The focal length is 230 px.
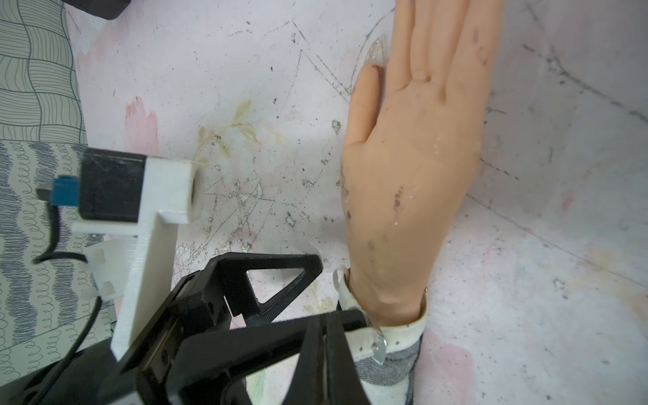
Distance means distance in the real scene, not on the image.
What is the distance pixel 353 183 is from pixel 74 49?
663mm

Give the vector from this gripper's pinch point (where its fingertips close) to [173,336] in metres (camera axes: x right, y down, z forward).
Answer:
(-0.075, 0.015, 0.020)

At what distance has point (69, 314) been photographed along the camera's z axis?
0.48 m

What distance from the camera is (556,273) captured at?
4.65 inches

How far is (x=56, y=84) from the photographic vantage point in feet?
1.52

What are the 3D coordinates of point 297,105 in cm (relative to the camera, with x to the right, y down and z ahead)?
(-1.9, -7.3, 19.0)

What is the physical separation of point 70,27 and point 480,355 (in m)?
0.78

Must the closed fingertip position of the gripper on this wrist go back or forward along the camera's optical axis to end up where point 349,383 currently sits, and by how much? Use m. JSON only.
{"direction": "back", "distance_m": 0.034}

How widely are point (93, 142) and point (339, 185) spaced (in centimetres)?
55.3

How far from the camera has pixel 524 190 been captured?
0.396 feet

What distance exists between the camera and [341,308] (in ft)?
0.51

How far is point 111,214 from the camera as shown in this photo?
99 mm

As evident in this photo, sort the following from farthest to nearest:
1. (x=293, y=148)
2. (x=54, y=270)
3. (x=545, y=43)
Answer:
(x=54, y=270) > (x=293, y=148) > (x=545, y=43)

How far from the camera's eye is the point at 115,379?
0.09 metres

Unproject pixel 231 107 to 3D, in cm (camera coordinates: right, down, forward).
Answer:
(-9.2, -8.6, 23.2)

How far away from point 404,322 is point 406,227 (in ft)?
0.17

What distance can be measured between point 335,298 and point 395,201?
117 mm

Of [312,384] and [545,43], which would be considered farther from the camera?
[545,43]

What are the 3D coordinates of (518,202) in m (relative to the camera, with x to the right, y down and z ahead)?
(0.107, 0.002, 0.123)

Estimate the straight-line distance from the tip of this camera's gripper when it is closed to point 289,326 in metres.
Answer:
0.02

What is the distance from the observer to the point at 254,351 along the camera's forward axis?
3.58 inches

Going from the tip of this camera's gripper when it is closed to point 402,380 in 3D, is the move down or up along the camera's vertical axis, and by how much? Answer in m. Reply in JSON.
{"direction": "down", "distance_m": 0.050}

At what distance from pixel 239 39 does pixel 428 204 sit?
0.729 ft

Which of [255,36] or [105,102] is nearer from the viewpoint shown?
[255,36]

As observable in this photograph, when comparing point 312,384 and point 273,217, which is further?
point 273,217

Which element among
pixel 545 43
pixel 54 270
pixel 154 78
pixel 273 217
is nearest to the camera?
pixel 545 43

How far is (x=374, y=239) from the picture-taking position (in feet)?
0.38
